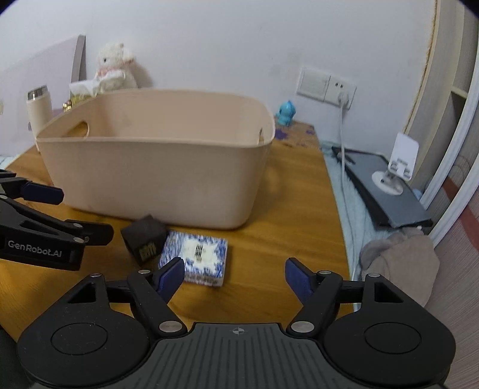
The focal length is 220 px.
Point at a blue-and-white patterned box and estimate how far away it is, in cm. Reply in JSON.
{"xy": [198, 257], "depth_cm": 20.9}
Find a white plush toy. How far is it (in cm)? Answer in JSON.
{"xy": [115, 67], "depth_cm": 49.7}
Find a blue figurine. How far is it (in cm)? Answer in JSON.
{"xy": [286, 112], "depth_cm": 55.7}
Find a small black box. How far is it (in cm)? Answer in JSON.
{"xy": [145, 236], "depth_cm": 20.9}
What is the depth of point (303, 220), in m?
0.300
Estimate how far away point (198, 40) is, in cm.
51.5
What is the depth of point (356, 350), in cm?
4.3
